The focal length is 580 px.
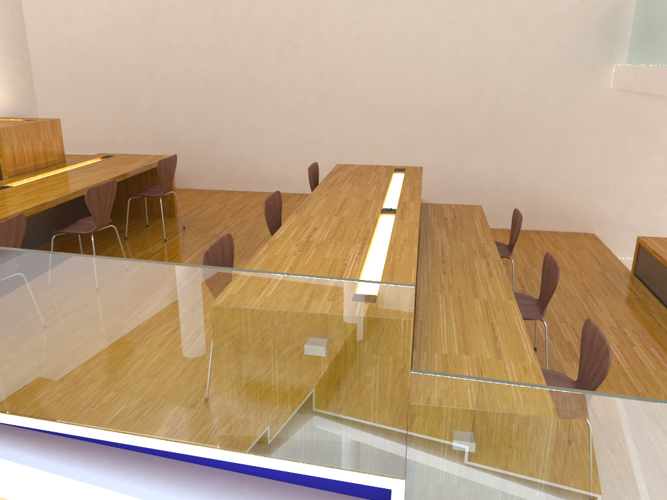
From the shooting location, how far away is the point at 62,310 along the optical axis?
2.29 metres

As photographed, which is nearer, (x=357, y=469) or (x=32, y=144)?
(x=357, y=469)

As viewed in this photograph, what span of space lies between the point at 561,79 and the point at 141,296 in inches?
207

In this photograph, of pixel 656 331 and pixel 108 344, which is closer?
pixel 108 344

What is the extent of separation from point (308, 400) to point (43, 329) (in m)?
1.12

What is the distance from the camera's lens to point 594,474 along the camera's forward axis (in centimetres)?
196

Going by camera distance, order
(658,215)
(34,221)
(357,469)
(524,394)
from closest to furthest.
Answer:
(524,394)
(357,469)
(34,221)
(658,215)

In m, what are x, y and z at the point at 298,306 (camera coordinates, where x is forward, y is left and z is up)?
(2.04, 0.12, -0.20)

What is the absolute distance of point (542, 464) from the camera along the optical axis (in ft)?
6.56

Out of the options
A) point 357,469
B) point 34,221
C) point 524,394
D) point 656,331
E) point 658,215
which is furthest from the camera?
point 658,215

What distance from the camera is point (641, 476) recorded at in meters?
1.93

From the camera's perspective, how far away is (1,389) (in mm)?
2494

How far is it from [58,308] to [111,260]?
34 centimetres

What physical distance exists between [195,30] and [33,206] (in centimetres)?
354

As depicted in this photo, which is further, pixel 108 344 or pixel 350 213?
pixel 350 213

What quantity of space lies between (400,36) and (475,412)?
496 cm

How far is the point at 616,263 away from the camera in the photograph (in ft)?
17.8

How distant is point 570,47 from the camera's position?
586cm

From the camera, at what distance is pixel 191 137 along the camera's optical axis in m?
6.78

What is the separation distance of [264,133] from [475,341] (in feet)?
15.2

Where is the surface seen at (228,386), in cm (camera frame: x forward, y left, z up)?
(221, 40, -52)

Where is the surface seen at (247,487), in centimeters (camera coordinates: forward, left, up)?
(255, 38, -105)

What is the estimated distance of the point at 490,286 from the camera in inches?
126
